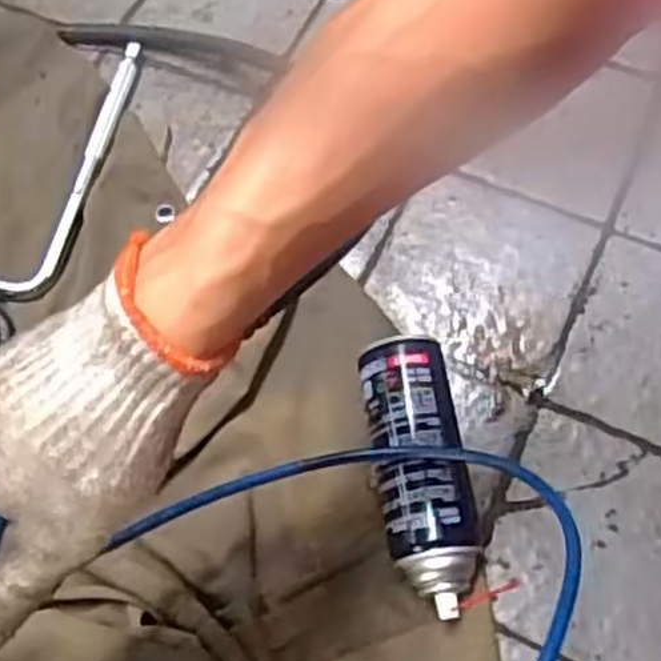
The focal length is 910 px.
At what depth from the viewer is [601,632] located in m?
0.592

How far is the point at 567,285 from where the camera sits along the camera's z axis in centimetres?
69.0

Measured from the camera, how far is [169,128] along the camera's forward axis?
0.767m

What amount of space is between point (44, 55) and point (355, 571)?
0.512 m

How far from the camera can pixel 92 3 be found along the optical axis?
817 mm

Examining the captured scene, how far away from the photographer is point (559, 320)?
26.71 inches

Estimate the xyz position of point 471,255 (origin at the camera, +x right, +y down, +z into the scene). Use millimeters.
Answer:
(109, -60, 705)

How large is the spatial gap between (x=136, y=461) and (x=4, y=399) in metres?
0.053

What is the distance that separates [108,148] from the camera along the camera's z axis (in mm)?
740

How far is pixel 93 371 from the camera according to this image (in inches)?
12.92

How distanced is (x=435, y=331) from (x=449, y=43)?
37.8 centimetres

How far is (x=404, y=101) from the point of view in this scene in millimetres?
328

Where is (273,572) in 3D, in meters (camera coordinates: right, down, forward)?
(-0.037, 0.159, 0.616)

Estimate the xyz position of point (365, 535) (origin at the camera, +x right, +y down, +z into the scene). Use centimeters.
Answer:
(2.4, 13.6, 62.3)

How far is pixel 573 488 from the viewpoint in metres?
0.629
